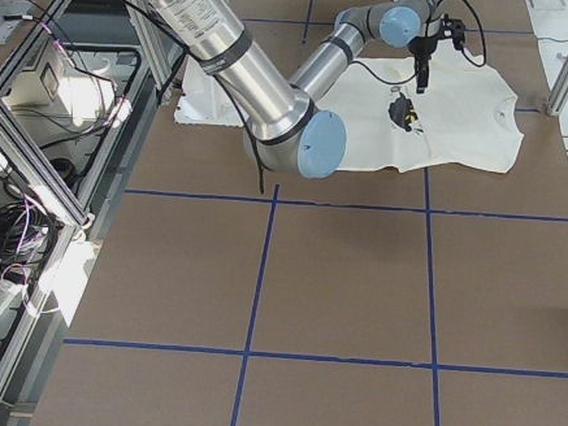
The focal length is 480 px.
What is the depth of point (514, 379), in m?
0.987
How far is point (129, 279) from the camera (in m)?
1.118
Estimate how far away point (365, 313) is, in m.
1.071
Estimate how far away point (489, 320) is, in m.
1.065
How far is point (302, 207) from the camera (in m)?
1.241
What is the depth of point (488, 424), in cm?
93.8
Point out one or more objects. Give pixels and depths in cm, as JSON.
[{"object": "aluminium side frame", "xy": [26, 169], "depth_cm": 175.2}, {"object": "cable bundle under frame", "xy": [5, 250], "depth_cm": 195.6}]
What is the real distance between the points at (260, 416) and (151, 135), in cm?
85.8
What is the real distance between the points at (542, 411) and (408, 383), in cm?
26.6
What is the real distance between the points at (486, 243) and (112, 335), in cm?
88.9
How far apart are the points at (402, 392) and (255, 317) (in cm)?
35.3
